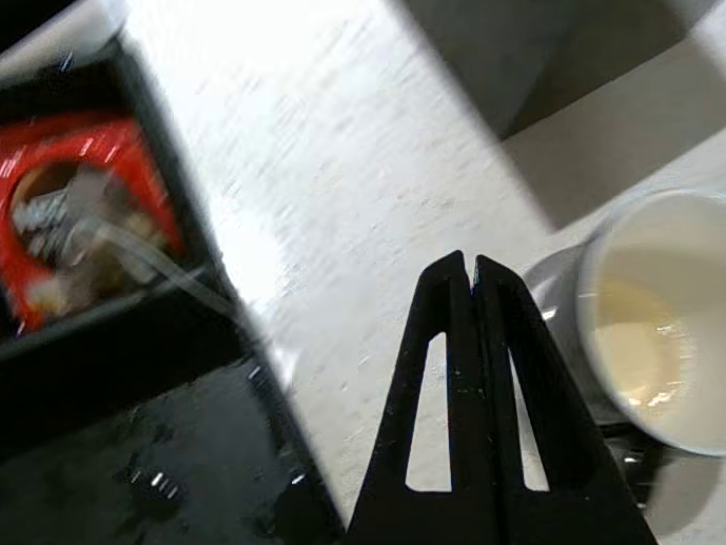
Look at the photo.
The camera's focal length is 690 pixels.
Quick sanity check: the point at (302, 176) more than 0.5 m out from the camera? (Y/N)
N.
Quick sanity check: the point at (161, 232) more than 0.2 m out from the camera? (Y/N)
Y.
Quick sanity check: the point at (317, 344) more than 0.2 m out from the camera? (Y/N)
Y.
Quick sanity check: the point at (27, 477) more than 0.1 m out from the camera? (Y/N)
Y.
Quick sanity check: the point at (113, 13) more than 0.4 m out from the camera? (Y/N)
N.
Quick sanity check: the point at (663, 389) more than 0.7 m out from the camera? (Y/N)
N.
